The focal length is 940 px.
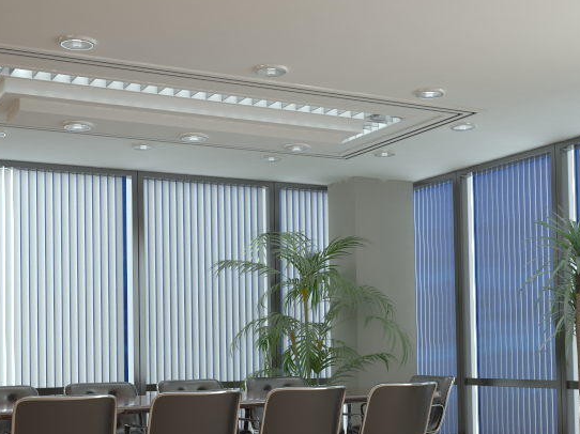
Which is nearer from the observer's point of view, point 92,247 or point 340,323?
point 92,247

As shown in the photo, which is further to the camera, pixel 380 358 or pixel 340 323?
pixel 340 323

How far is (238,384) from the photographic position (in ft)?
34.0

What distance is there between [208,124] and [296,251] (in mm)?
3717

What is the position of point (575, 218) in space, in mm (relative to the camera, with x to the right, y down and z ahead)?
(2709, 17, 8951)

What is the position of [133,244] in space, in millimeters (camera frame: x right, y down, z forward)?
(-1648, 293, 9994)

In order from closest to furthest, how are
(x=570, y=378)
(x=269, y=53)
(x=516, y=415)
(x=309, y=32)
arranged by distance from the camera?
(x=309, y=32)
(x=269, y=53)
(x=570, y=378)
(x=516, y=415)

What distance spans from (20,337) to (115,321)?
0.98m

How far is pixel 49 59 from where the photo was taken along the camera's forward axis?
631cm

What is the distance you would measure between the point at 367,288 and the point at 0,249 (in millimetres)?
3826

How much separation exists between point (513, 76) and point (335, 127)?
1.67 m

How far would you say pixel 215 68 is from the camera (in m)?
6.59

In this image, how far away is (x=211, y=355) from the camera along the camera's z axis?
10359 mm

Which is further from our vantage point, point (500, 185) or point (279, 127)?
point (500, 185)

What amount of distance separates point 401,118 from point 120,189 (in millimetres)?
3478

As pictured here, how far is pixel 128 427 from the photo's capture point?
6.60 m

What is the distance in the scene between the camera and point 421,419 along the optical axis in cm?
717

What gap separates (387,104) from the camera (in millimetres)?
7535

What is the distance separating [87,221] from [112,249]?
0.39 m

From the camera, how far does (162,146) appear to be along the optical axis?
9000 millimetres

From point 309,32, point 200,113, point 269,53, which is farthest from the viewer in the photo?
point 200,113

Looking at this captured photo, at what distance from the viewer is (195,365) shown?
10.2 m

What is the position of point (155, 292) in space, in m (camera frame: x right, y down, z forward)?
(-1.45, 0.82, 10.19)
